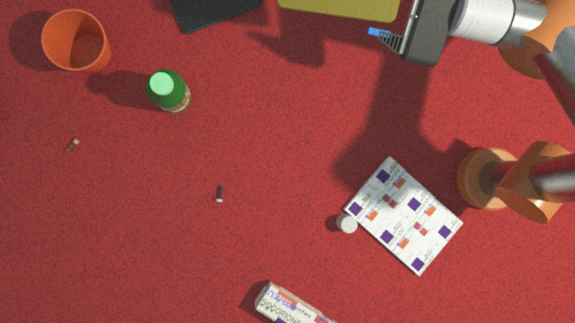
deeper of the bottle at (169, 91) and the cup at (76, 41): the cup
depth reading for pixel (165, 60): 0.74 meters
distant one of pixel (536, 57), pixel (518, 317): pixel (518, 317)
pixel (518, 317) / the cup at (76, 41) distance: 0.90 meters
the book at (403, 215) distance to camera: 0.77 meters
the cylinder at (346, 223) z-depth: 0.74 meters
